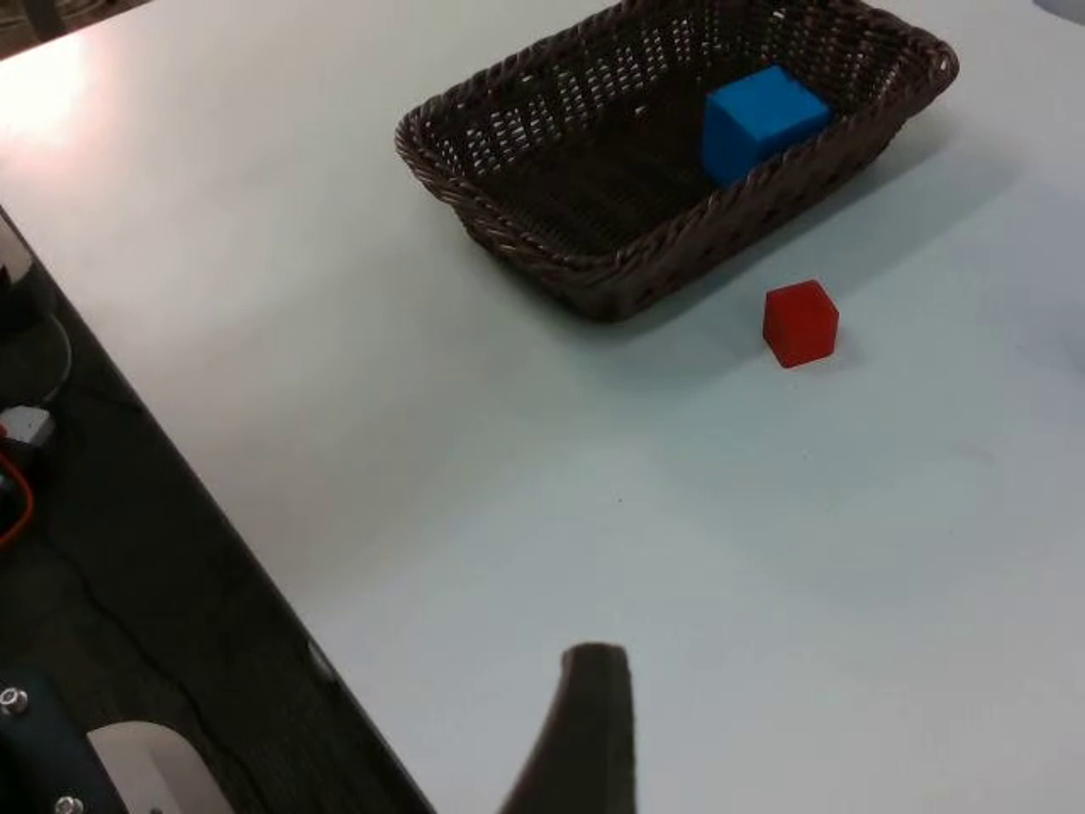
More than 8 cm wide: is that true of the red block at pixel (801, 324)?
No

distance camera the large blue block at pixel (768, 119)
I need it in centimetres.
56.9

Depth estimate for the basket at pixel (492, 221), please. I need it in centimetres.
53.0

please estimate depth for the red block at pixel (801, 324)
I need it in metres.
0.517

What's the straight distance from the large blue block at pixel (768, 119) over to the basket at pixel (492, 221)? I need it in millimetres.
167

